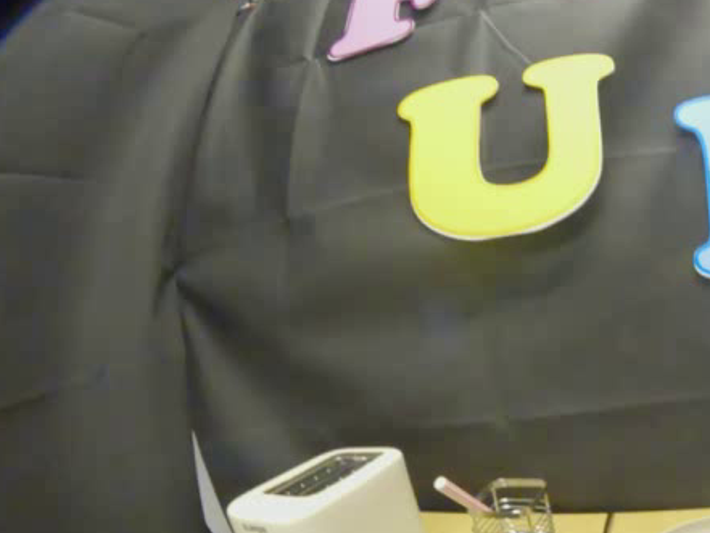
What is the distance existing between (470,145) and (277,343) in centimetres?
51.2

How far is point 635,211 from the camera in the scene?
649mm

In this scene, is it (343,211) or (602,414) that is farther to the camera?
(343,211)

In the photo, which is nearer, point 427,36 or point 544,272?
point 544,272

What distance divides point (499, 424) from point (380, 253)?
1.204ft

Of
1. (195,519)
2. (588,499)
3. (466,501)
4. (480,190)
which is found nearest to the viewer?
(466,501)

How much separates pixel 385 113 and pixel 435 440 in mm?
646

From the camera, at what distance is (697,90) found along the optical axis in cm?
63.2

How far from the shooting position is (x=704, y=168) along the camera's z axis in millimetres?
604

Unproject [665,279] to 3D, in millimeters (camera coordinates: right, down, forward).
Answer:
(417, 8, 609)

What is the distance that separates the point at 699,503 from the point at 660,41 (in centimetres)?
85.0

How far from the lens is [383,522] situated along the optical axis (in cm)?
55.4

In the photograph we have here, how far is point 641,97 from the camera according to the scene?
0.676 m

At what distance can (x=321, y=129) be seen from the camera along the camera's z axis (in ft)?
3.270

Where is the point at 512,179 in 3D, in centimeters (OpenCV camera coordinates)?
(23.3, -15.6, 77.3)

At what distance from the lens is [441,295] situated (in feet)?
2.595

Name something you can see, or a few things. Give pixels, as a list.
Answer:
- wire holder [514,525]

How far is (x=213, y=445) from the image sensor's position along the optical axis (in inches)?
40.73
